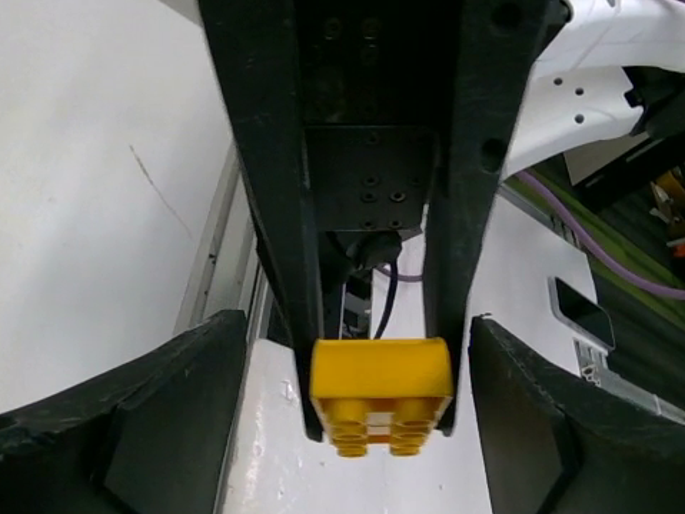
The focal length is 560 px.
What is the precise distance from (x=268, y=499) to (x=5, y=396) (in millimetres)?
192

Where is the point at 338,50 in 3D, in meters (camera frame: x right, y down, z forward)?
(-0.001, -0.055, 0.151)

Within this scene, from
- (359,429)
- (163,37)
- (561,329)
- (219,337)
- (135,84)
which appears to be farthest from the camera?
(561,329)

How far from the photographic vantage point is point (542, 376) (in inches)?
3.80

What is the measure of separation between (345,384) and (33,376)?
31.4 cm

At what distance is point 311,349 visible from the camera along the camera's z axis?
154 millimetres

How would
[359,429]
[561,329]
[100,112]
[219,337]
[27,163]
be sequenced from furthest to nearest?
[561,329] > [100,112] > [27,163] > [359,429] > [219,337]

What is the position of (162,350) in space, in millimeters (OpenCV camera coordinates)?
(-36, 19, 115)

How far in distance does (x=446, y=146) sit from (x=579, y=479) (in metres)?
0.098

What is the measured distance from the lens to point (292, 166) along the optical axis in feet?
0.481

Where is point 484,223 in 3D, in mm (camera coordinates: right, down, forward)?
(38, -9, 150)

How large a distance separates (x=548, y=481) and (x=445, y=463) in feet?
1.693

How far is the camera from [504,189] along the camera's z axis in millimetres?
917

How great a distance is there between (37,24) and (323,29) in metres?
0.476

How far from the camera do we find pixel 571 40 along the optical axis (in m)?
0.287

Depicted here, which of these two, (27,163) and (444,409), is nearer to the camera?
(444,409)

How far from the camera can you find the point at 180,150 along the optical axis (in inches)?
21.37

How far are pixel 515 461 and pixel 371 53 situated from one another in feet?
0.356

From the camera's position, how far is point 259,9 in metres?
0.128

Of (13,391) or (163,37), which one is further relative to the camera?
(163,37)

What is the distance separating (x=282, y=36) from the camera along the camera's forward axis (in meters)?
0.132

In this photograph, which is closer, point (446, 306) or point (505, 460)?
point (505, 460)

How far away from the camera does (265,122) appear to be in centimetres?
14.3
